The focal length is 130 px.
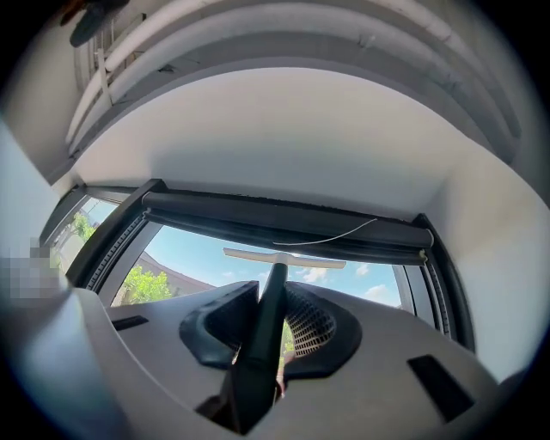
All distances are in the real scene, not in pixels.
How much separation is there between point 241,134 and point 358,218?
314 mm

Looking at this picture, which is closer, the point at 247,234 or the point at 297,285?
the point at 297,285

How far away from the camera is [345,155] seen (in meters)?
0.244

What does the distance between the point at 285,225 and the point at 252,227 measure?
67 millimetres

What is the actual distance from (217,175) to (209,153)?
0.066 meters

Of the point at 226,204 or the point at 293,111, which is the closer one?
the point at 293,111

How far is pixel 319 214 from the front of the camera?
261 millimetres

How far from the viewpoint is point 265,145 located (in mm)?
263

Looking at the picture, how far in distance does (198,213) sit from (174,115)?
10.23 inches

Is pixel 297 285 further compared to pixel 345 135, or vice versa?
pixel 345 135

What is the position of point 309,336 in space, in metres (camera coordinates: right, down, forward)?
(0.024, 0.079, 0.067)

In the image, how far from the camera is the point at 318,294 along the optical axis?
0.078 meters

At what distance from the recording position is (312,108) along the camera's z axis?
0.195 meters

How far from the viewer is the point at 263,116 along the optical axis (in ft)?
0.721

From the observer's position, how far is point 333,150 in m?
0.243

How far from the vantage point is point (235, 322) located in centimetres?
7.1

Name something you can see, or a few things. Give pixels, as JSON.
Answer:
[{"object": "squeegee", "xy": [262, 344]}]

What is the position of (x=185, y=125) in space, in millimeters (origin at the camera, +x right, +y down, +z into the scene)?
(-216, -228, 243)
